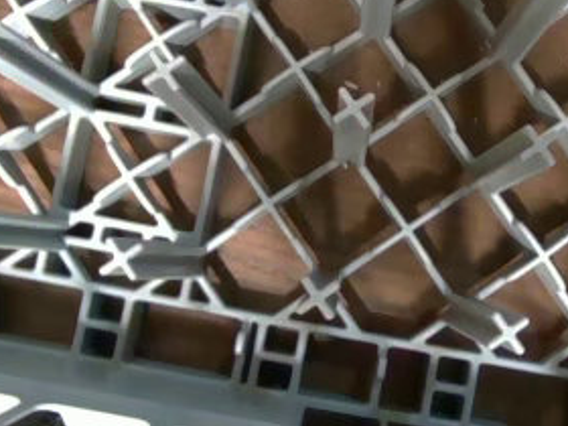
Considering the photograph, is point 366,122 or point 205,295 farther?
point 205,295

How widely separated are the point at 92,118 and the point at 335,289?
0.380 feet

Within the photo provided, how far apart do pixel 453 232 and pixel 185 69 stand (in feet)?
0.425

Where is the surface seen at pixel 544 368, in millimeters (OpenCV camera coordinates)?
(103, 62, 250)

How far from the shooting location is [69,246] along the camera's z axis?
268mm

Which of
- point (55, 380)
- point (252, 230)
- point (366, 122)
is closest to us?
point (366, 122)

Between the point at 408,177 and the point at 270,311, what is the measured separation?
0.258ft

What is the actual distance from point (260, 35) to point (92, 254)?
111mm

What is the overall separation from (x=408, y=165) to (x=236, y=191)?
71 millimetres

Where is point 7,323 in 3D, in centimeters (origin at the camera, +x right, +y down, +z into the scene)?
(-10.8, 4.4, 28.1)

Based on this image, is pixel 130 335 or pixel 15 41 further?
pixel 130 335

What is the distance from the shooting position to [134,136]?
0.278 meters

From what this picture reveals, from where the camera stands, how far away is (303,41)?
0.277 metres

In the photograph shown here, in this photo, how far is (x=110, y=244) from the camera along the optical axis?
0.258 metres

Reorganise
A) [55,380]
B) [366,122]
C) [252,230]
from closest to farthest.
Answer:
1. [366,122]
2. [55,380]
3. [252,230]

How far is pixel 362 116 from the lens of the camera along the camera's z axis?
0.182 metres

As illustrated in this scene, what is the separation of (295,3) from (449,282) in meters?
0.133

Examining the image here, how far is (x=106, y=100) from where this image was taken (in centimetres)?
27.7

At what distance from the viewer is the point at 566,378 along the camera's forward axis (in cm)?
25.5

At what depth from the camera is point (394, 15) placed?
0.269m

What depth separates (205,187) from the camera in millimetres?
275

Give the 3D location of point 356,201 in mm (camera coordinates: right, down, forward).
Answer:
(30, -5, 269)
